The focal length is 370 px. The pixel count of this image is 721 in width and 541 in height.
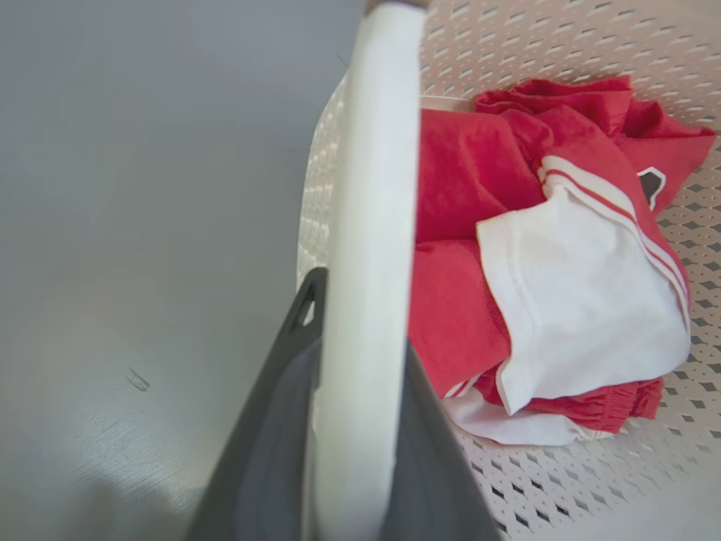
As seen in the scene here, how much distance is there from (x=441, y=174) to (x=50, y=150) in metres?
0.243

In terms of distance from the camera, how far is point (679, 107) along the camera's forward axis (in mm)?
204

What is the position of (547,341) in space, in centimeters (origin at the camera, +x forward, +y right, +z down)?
(16.9, 8.3, 3.1)

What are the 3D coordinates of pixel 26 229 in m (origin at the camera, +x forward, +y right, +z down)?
(0.211, -0.213, -0.026)

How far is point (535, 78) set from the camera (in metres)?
0.188

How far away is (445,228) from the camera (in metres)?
0.164

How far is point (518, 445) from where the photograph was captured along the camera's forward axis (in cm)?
20.6

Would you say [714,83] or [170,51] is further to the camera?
[170,51]

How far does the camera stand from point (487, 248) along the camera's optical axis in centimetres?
15.7

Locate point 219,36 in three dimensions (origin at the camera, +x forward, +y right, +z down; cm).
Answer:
(24.9, -10.1, -17.0)

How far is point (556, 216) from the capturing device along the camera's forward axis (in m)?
0.155

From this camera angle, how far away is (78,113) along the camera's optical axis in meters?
0.217

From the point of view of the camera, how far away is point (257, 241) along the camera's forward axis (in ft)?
0.825

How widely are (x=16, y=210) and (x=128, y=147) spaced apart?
8.0 centimetres

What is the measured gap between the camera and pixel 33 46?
0.656 feet

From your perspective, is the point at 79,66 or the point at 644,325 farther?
the point at 79,66

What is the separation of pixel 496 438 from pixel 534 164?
141mm

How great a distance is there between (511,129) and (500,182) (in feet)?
0.094

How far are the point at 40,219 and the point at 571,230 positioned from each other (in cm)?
29.9

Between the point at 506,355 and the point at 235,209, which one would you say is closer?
the point at 506,355

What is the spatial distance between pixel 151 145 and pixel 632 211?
0.911 ft
